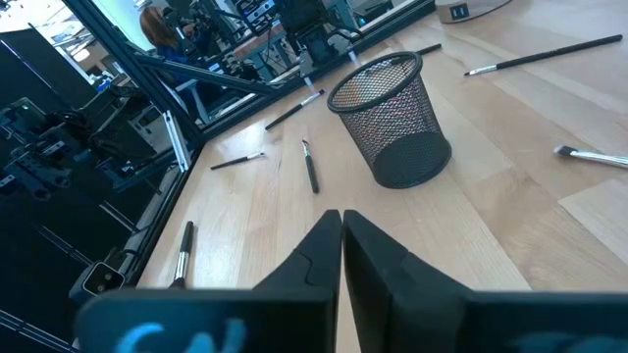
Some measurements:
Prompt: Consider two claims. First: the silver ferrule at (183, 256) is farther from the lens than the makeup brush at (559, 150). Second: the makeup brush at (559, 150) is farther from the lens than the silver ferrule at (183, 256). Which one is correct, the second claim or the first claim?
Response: the first claim

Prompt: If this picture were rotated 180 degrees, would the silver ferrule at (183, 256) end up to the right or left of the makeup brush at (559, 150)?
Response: right

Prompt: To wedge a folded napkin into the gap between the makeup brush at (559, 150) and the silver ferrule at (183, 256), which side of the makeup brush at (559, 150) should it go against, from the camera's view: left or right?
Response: left

